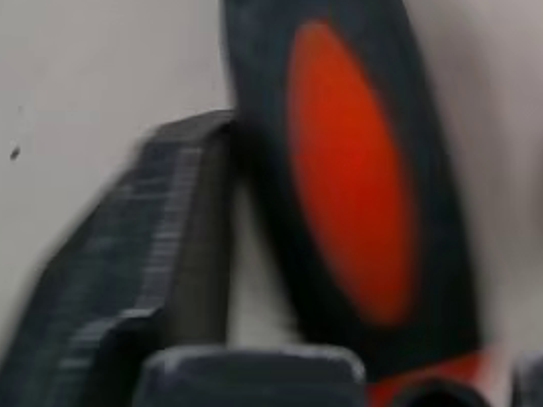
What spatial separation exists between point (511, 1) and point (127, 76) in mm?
50

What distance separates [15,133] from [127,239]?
4.0 cm

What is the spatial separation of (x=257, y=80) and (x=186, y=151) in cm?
1.4

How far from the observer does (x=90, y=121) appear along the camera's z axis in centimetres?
10.2

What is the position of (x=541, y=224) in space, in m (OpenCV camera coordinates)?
(0.033, 0.003, 0.096)

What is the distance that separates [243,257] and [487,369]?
33 mm

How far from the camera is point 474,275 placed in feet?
0.314

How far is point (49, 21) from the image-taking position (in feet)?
0.345

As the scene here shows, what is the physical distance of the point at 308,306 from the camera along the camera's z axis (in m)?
0.098

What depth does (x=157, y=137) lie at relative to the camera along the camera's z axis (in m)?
0.094

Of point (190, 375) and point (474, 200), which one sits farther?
point (474, 200)

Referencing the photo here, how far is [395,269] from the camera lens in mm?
94

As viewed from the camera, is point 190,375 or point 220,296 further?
point 220,296

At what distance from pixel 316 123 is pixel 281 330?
28 mm

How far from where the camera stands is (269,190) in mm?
98

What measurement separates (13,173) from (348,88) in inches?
1.75

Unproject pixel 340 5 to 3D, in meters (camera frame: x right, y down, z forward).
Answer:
(0.008, -0.024, 0.095)

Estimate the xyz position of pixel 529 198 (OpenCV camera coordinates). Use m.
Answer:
(0.031, -0.001, 0.096)

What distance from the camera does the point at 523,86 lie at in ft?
0.320

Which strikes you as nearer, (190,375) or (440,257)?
(190,375)

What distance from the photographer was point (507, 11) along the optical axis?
0.325ft
